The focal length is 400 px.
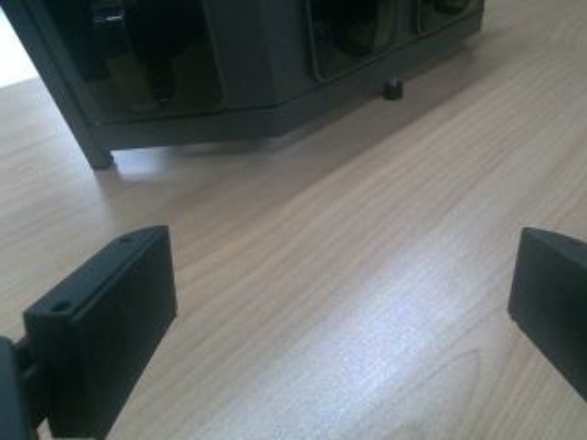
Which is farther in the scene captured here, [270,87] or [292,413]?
[270,87]

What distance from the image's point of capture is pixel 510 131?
25.3cm

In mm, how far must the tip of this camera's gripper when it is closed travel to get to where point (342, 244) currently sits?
80

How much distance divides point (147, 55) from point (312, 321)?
5.93 inches

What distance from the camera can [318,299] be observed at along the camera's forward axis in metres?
0.168

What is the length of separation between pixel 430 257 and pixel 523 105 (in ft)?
0.569

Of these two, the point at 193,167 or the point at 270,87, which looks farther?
the point at 193,167

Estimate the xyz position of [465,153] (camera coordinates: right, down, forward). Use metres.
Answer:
(0.105, -0.041, 0.240)

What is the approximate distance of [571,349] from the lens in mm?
76

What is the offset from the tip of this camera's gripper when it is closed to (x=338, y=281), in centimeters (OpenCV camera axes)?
(0.6, 1.9, 6.2)

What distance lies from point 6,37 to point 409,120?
3.688m

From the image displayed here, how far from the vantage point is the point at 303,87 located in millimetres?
236

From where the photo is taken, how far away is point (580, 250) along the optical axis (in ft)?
0.257

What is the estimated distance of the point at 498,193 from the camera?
20.8 centimetres

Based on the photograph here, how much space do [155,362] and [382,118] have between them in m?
0.216

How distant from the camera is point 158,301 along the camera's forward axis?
91 millimetres

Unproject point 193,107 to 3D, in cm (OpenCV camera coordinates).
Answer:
(-5.7, -6.4, 22.9)

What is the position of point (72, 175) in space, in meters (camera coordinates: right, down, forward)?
(-0.146, -0.030, 0.268)

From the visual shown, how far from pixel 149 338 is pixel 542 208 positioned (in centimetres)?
19.3

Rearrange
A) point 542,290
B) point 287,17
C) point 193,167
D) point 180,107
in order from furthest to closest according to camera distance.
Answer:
point 193,167, point 180,107, point 287,17, point 542,290

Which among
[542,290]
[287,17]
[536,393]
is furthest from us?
[287,17]

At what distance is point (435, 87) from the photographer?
315 millimetres

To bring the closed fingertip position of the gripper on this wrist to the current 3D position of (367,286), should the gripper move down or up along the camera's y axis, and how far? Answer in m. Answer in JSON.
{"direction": "down", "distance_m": 0.021}

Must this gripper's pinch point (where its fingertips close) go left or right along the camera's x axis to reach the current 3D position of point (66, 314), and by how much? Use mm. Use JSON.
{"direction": "left", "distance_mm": 48}

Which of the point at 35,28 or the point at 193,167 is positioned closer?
the point at 35,28

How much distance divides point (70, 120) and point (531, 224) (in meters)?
0.261

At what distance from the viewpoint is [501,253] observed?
6.94 inches
